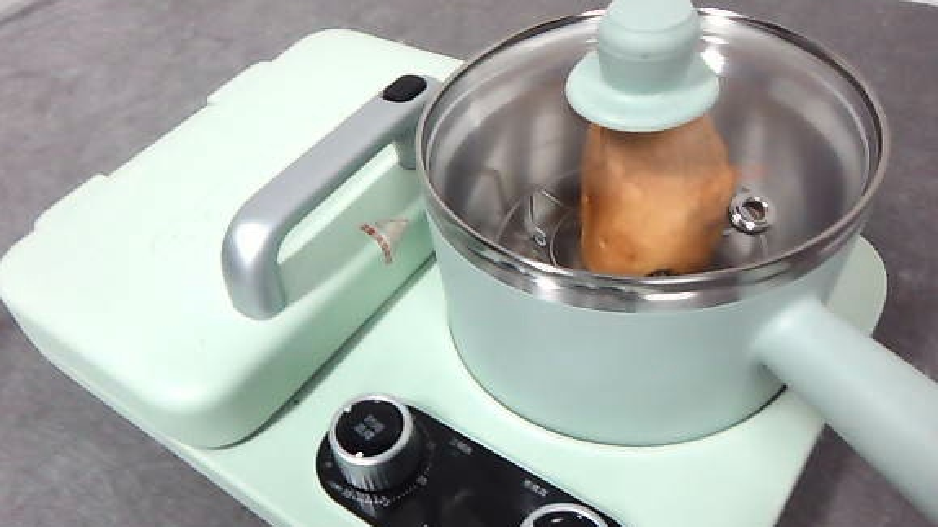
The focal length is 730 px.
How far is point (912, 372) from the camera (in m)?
0.213
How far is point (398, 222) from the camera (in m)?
0.336
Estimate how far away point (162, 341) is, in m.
0.305
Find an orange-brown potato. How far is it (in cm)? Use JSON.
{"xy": [656, 188], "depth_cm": 25.4}
